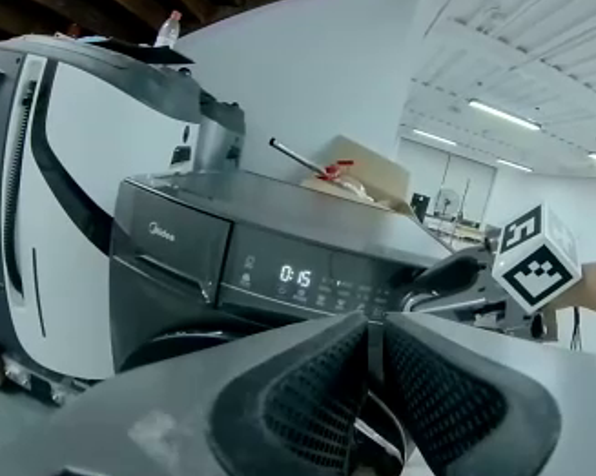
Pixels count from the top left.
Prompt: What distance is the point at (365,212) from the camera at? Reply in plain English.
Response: That's 0.698 meters.

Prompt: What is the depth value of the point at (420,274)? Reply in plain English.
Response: Its depth is about 0.357 meters.

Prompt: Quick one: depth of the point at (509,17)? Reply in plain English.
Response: It's 1.336 meters away.

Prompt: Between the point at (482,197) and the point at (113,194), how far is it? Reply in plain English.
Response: Around 6.072 meters.

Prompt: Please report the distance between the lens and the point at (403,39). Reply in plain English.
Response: Around 1.452 meters.

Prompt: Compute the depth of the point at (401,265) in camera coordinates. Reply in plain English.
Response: 0.358 meters or so.

